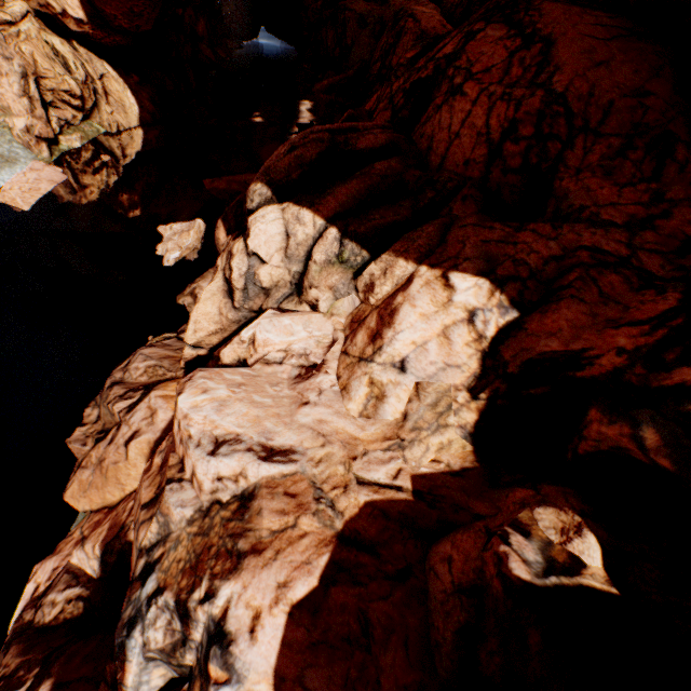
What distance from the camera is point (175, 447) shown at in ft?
16.5

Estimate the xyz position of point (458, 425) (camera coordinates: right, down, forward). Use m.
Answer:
(1.64, 1.17, 5.01)

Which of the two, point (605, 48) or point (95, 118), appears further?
point (95, 118)

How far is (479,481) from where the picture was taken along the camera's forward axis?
4496 millimetres

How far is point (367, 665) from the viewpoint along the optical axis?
112 inches

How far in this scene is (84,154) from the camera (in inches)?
718

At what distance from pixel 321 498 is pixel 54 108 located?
83.9 ft

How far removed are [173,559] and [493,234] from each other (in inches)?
261

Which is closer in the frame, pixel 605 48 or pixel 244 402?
pixel 244 402

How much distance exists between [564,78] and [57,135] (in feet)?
76.3

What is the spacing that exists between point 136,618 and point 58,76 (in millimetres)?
24666

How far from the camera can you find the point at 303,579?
10.6 feet

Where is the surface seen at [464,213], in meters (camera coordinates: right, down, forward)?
(2.29, -2.54, 6.62)

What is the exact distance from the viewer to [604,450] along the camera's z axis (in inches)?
148

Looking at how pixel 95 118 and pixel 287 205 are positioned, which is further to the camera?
pixel 95 118

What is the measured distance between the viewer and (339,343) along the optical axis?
6578 millimetres

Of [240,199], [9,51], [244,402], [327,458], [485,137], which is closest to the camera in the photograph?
[327,458]

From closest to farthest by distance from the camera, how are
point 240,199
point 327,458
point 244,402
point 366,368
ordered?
1. point 327,458
2. point 244,402
3. point 366,368
4. point 240,199

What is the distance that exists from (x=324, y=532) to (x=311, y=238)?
5.60 m

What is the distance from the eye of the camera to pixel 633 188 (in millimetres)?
5457

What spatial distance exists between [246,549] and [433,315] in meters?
4.14

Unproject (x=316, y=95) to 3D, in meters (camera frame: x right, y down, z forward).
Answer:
(-2.69, -23.49, 32.47)

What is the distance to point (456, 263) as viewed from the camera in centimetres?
602
